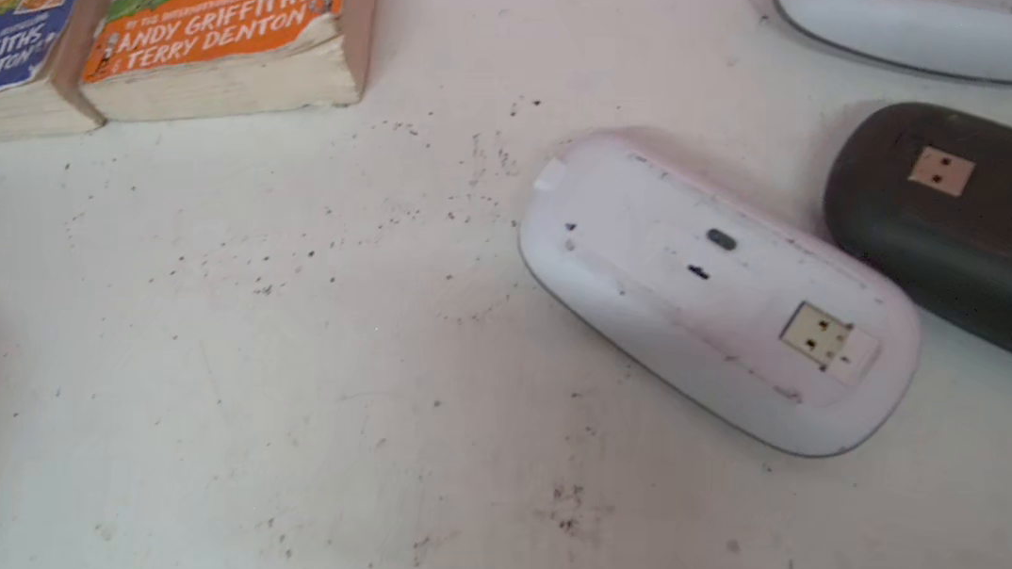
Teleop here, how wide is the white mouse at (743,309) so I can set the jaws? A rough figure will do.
approximately 53 mm

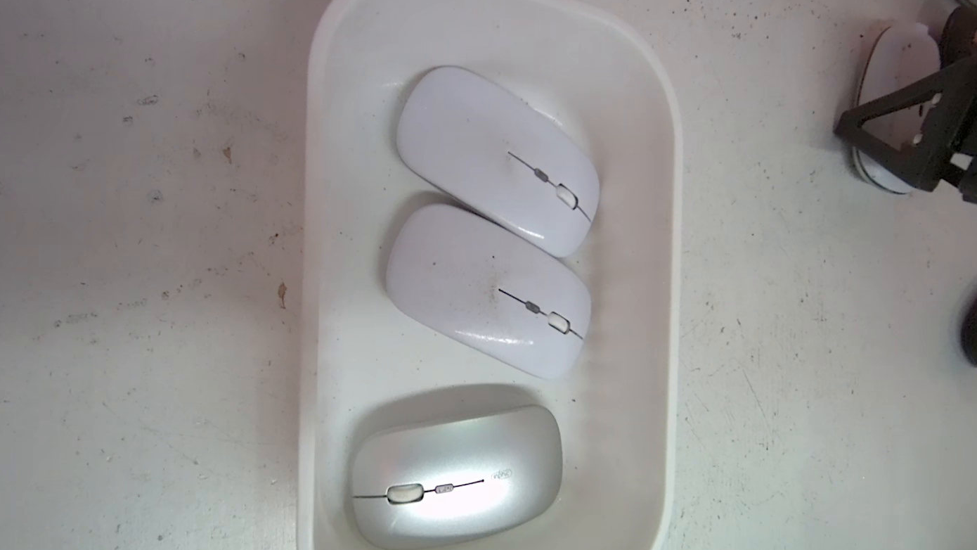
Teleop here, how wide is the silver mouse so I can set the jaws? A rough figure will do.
approximately 54 mm

